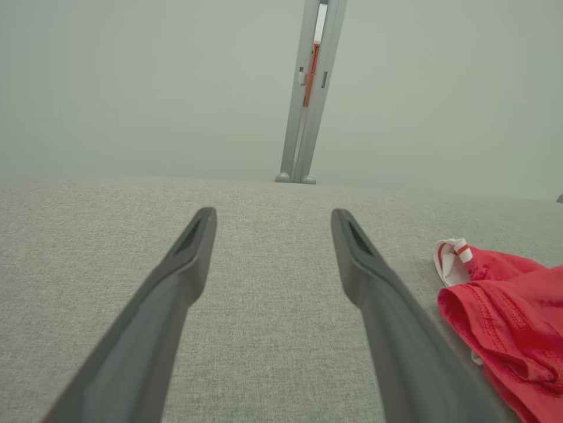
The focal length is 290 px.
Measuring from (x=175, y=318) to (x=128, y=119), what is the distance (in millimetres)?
688

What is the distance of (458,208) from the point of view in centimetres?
45.0

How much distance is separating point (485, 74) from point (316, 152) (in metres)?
0.454

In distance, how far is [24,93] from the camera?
55.6 cm

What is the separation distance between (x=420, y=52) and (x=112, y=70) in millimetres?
685

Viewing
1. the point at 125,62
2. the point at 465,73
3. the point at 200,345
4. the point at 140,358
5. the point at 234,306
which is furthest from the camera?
the point at 465,73

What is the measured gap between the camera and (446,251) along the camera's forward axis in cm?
28.4

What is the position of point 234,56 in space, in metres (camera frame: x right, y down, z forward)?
(-0.100, -0.335, 0.600)

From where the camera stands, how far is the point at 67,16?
0.503 meters

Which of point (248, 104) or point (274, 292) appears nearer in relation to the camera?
point (274, 292)

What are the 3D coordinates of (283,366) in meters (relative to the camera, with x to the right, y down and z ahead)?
(0.001, 0.104, 0.195)

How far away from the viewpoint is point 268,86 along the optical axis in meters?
0.647

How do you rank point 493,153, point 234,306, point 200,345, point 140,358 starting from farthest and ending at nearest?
point 493,153, point 234,306, point 200,345, point 140,358

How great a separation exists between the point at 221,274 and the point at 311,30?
57.7cm

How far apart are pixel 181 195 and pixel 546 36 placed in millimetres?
933

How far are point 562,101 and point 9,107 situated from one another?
54.95 inches

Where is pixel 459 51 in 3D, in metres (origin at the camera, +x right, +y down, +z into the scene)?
(0.416, -0.372, 0.668)

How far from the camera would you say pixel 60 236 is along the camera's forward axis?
26.4 cm

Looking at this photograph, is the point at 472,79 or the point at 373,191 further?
the point at 472,79

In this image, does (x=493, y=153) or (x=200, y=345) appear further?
(x=493, y=153)

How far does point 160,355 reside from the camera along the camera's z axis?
6.2 centimetres

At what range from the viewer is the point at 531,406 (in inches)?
6.96

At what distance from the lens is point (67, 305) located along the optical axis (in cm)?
20.4
